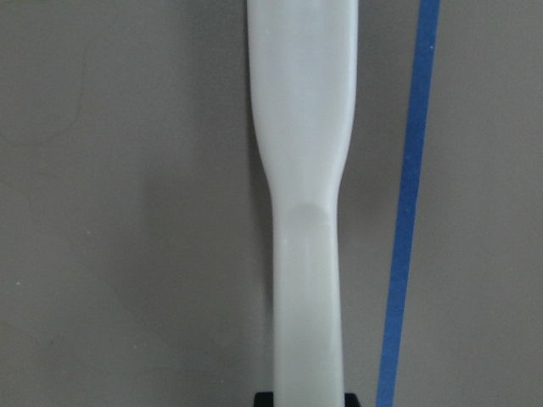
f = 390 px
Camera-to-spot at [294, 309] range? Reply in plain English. Looks like 0.158 m.
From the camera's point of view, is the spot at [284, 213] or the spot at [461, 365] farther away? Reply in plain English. The spot at [461, 365] sits farther back.
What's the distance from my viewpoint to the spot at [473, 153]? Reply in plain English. Its depth is about 0.205 m.
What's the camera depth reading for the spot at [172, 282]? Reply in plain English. The depth is 0.212 m.
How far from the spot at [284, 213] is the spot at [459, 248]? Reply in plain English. It's about 0.110 m.
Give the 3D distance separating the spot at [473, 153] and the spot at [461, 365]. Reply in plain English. I'd say 0.123 m.
